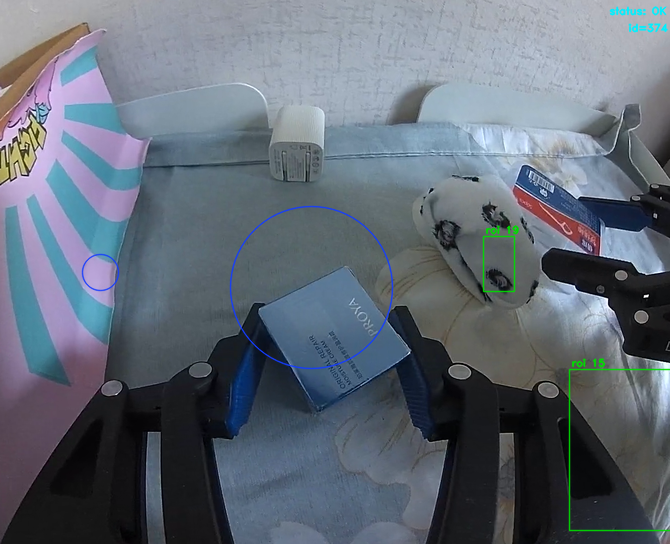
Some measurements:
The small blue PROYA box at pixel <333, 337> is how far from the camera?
Roughly 96 mm from the viewpoint.
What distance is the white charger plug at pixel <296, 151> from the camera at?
157 mm, roughly.
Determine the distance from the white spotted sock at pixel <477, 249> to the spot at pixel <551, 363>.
approx 80 mm
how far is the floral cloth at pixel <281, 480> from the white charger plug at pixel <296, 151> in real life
Somewhere around 157 mm.
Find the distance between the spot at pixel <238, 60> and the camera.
Roughly 150 mm from the viewpoint.
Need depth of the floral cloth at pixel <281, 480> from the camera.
It's roughly 99 mm from the lens.
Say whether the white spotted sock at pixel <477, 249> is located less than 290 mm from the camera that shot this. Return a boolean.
True
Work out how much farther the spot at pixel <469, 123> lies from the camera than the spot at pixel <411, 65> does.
by 32 mm
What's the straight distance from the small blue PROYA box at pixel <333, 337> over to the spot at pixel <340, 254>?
Roughly 61 mm.
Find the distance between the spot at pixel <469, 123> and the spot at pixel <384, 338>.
About 195 mm apart.
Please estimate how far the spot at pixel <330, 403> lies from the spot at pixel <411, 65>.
Looks like 205 mm.
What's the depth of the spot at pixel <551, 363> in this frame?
It's about 134 mm away.
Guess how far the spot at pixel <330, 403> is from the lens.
About 87 mm.
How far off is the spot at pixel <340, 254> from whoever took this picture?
Looks like 150 mm.
